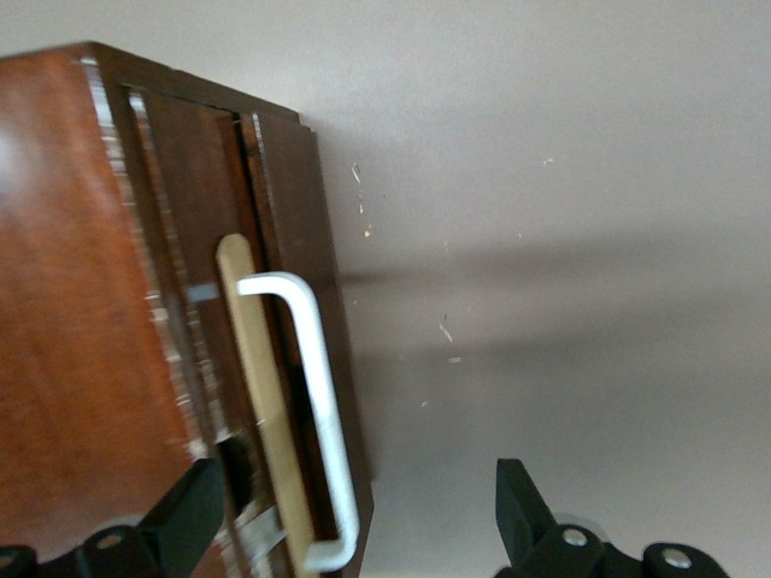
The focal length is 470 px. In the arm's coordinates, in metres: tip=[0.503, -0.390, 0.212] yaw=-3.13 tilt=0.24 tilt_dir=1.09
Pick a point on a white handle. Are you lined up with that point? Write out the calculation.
White handle: at (328, 556)
Spot straight below the gripper: (406, 292)
Error right in the image ≈ -0.030 m
Error up in the image ≈ -0.097 m
Image right, in the arm's axes = (cos(yaw), sin(yaw)) = (cos(-3.13), sin(-3.13)) = (-1.000, -0.012)
Image up, in the arm's axes = (-sin(yaw), cos(yaw)) = (0.012, -1.000)
Move = error right * image right + error up * image up = -0.030 * (-1.000, -0.012) + (-0.097) * (0.012, -1.000) = (0.029, 0.097) m
New position = tip + move = (0.503, -0.390) + (0.029, 0.097) = (0.532, -0.293) m
Distance to move = sqrt(0.029^2 + 0.097^2) = 0.101 m
Lined up (within 0.02 m)? 0.101 >= 0.02, so no
